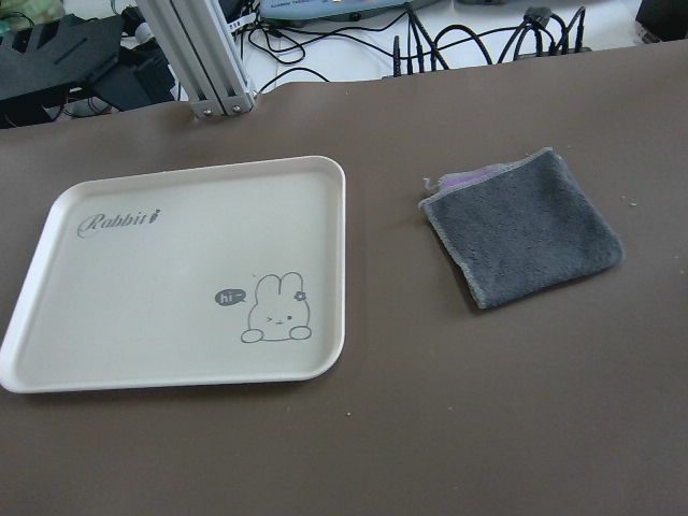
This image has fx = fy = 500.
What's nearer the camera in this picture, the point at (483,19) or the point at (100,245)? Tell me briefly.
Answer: Going with the point at (100,245).
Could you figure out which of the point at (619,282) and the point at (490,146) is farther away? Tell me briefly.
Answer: The point at (490,146) is the farther one.
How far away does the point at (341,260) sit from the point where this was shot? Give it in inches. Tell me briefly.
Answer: I'd estimate 16.8 inches.
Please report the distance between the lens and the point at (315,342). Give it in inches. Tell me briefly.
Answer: About 15.8 inches.
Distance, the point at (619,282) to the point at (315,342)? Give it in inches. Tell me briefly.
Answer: Roughly 9.6 inches in a straight line.
